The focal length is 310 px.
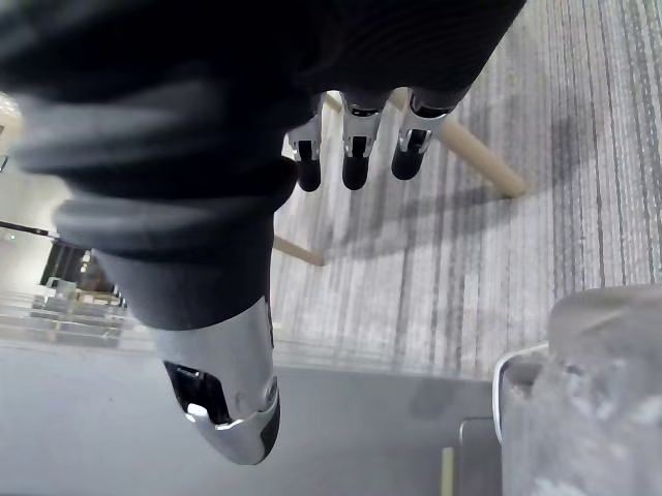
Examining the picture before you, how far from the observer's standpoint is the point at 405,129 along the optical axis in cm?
13.9

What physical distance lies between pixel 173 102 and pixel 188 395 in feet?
0.186

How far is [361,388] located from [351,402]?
0.042 feet

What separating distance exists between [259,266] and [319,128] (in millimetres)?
105

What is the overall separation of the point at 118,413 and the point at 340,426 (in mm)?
112

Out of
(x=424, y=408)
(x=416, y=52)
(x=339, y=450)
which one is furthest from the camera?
(x=424, y=408)

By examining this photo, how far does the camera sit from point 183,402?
0.227 ft

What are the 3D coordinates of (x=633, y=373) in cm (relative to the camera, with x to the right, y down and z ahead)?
(10.7, 3.9, 10.6)

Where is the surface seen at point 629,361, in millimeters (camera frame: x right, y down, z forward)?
(108, 36, 109)

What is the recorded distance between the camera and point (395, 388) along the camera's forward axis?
21.7 cm

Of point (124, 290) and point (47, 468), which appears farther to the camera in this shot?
point (47, 468)

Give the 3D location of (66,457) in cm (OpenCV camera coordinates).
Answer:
(-9.1, 7.1, 11.1)

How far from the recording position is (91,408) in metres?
0.124

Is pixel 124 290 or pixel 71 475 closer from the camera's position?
pixel 124 290

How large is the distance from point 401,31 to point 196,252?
55 millimetres

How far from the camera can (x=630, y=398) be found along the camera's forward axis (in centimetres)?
10.3

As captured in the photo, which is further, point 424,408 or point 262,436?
point 424,408

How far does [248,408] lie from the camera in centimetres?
7.1

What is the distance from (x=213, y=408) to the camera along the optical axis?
6.8 centimetres

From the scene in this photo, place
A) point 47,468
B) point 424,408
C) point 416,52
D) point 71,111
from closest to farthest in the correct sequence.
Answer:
1. point 71,111
2. point 416,52
3. point 47,468
4. point 424,408

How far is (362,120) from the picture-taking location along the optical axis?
0.136 meters

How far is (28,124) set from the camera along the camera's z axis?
0.146ft

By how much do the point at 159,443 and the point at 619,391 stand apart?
0.567 feet
